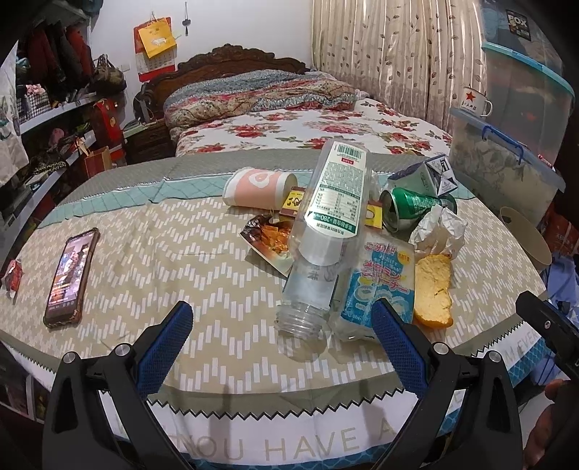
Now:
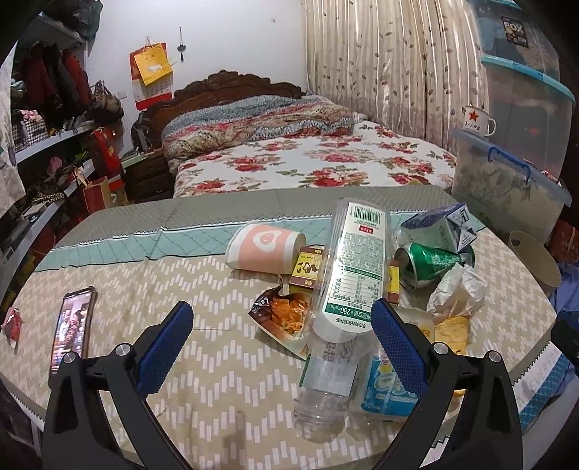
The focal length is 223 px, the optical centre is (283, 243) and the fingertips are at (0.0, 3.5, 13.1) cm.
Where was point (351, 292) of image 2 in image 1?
[331, 204]
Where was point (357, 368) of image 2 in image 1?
[336, 283]
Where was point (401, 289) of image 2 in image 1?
[383, 227]
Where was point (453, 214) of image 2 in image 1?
[433, 161]
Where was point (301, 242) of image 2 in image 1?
[292, 182]
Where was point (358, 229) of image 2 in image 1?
[340, 160]
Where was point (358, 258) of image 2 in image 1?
[338, 180]
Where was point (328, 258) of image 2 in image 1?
[312, 182]
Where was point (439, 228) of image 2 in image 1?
[419, 174]
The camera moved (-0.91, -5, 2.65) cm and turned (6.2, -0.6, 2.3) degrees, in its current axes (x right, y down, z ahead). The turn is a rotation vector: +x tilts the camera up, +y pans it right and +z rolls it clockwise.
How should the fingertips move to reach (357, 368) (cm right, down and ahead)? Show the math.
Match in image 1: (336, 283)
Lens distortion: too large to triangulate
Estimated depth ≈ 14.2 cm
Right of the camera ≈ 5.5 cm
Down from the camera ≈ 9.5 cm
From the fingertips = (right, down, depth) - fingertips = (5.5, 9.5, 14.2) - (0.0, 3.5, 13.1) = (5.5, 6.0, 1.1) cm
Is that point where the fingertips would close? no
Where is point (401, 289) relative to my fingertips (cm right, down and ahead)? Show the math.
Match in image 1: (383, 227)
Lens distortion: too large to triangulate
Estimated depth ≈ 25.0 cm
Right of the camera ≈ 14.9 cm
Down from the camera ≈ 5.8 cm
From the fingertips = (right, down, depth) - fingertips = (14.9, 5.8, 25.0) - (0.0, 3.5, 13.1) = (14.9, 2.3, 11.9) cm
Is that point where the fingertips would close? no
